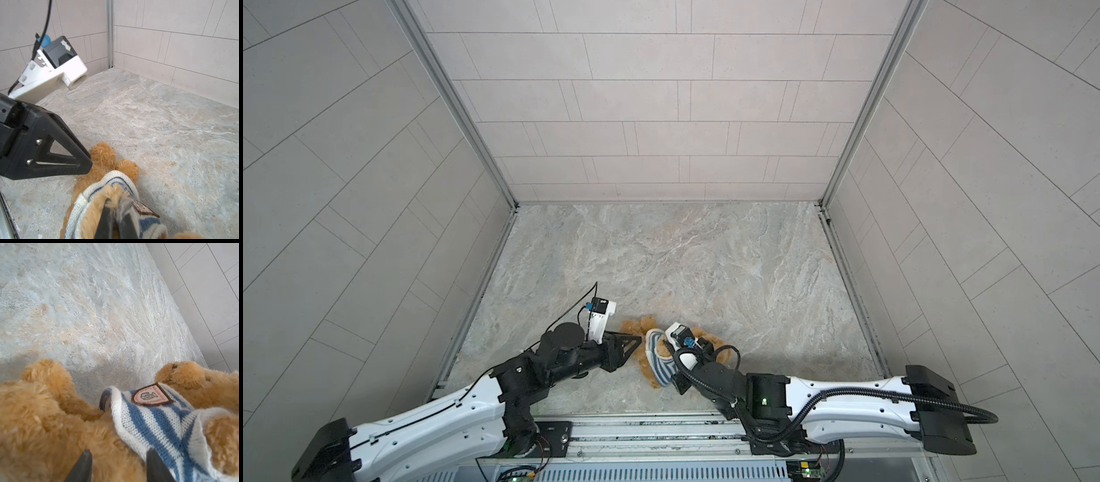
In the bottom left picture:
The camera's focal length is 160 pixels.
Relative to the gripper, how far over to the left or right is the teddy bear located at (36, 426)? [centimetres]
6 left
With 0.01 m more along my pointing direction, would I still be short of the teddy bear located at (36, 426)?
yes
